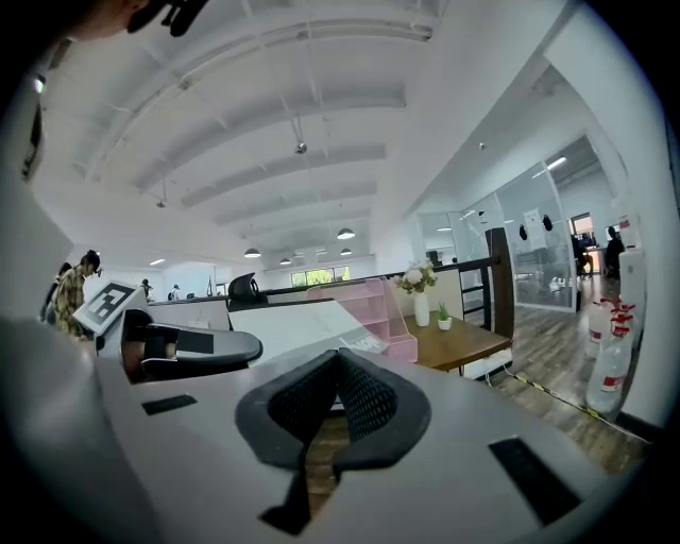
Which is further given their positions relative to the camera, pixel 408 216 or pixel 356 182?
pixel 356 182

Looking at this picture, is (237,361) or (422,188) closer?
(237,361)

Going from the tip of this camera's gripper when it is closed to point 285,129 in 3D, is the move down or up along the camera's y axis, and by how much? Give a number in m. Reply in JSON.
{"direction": "up", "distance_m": 2.535}

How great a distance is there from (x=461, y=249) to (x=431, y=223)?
0.978 meters

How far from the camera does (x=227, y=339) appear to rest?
0.410 feet

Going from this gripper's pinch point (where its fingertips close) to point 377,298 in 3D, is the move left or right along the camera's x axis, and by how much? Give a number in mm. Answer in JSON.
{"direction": "right", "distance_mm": 128}

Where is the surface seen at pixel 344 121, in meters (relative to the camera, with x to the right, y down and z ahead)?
(0.120, -2.595, 2.238)

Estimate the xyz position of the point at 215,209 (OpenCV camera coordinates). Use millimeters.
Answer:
(-3666, -1766, 3952)

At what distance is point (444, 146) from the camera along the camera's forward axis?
1357mm

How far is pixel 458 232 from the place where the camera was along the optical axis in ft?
11.168

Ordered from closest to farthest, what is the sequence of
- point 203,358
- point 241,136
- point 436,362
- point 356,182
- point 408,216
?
point 203,358, point 436,362, point 241,136, point 408,216, point 356,182

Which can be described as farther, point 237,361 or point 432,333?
point 432,333

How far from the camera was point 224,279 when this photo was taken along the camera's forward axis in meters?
5.276

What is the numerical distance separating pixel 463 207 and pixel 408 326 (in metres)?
4.188

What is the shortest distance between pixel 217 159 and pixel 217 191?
1.073 metres

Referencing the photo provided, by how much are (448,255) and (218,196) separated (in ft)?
20.170

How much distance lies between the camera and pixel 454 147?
1.221 meters

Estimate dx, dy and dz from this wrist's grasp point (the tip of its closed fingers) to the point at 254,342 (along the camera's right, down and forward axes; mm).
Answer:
(-74, 19, 32)

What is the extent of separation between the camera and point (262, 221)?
5.125 meters

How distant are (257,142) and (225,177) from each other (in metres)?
1.317

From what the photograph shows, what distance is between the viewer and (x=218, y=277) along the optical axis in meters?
5.235

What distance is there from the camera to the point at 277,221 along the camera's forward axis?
17.364 feet

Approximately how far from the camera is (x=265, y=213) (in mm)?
4783

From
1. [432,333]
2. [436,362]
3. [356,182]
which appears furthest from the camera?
[356,182]

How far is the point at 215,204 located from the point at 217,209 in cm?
28.0

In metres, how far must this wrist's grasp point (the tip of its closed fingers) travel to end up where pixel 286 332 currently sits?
0.094

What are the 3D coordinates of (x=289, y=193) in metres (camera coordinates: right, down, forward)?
(-1.351, -2.095, 4.144)
